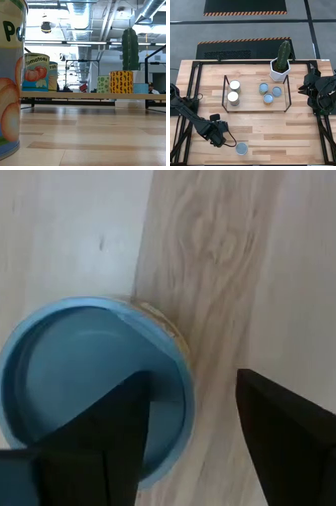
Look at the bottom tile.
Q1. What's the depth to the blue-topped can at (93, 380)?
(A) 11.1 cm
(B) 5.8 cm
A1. A

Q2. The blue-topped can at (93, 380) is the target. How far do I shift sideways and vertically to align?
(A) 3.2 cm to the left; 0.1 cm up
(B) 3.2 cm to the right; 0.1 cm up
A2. A

